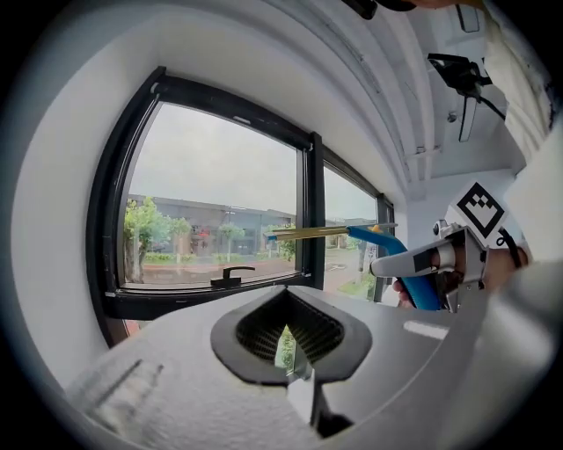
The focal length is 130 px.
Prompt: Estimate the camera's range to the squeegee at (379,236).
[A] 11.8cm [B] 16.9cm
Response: [B]

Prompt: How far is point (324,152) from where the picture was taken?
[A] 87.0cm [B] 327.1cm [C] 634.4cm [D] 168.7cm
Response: [A]

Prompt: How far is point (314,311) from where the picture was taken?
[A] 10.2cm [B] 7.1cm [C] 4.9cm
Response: [B]

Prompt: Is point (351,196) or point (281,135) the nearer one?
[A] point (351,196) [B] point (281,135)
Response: [B]

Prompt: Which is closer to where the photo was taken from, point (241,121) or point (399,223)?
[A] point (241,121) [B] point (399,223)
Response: [A]

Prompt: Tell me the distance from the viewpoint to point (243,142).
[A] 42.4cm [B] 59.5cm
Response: [B]

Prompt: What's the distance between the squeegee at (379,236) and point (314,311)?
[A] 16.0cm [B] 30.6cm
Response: [A]

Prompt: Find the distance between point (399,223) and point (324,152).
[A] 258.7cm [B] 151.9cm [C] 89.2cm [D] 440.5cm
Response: [A]

